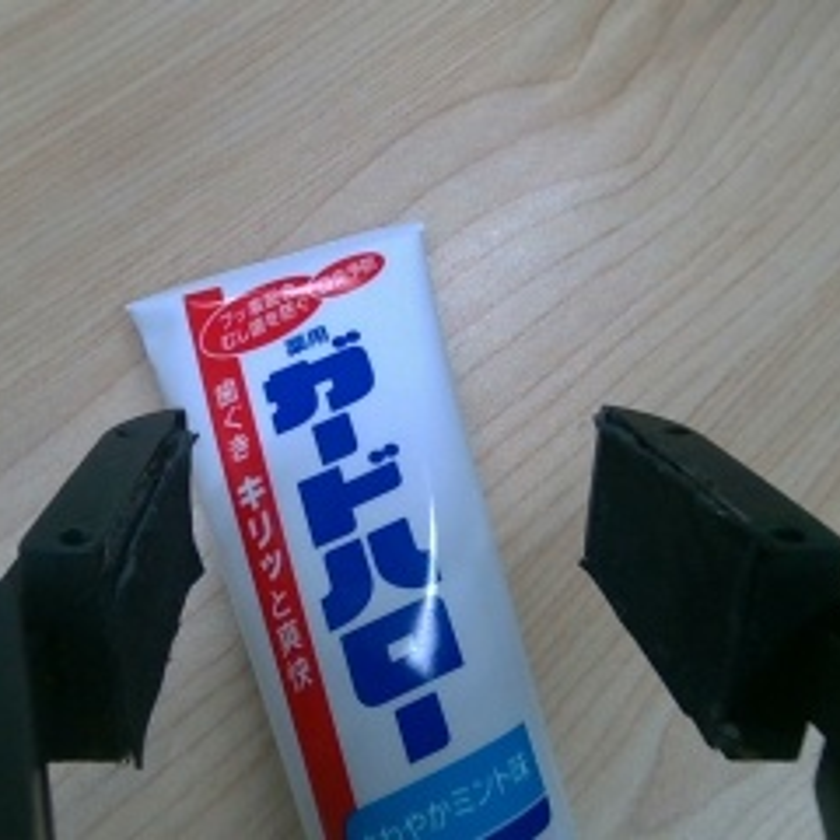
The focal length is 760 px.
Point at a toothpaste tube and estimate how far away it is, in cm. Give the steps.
Location: (292, 341)
Edge pixels: (232, 594), (486, 529)
Size in the image = √((486 - 232)² + (594 - 529)²) = 262 px
Physical size ≈ 4.4 cm
Depth = focal length · physical size / size in the image = 760 · 4.4 / 262 = 12.8 cm
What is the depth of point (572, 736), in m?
0.14
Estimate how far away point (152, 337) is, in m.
0.15
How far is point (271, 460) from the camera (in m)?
0.13
